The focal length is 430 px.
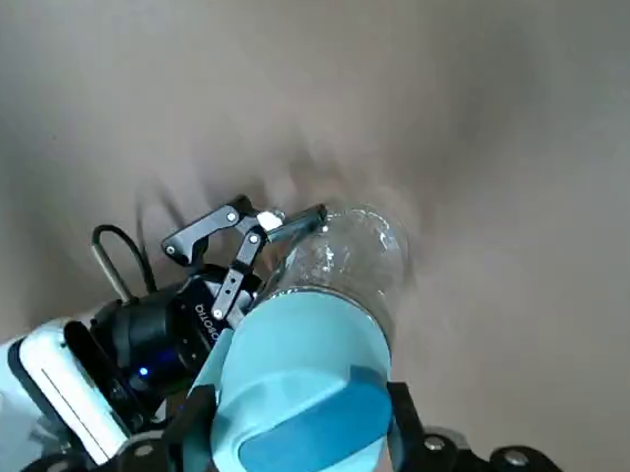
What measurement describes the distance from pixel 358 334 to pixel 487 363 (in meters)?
0.219

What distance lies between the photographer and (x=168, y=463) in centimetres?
10.4

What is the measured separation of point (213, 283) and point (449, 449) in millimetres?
214

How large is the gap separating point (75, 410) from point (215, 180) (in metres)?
0.184

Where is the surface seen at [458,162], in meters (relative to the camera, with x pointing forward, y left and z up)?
(0.297, -0.100, 0.051)

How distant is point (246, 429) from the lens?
133 millimetres

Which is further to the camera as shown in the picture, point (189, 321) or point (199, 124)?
point (199, 124)

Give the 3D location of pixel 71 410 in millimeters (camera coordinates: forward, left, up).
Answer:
(229, 130, -94)

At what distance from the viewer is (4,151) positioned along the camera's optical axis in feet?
1.234

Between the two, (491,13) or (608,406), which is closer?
(491,13)

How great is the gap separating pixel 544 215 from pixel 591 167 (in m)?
0.042

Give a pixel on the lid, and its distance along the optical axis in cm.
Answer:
(304, 351), 14.0 cm

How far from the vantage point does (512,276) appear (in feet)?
1.009

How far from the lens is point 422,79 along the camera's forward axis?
0.952ft

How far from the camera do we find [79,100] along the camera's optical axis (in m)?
0.349

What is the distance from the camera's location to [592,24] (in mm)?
261

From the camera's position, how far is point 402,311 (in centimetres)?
33.2

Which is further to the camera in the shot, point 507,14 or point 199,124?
point 199,124
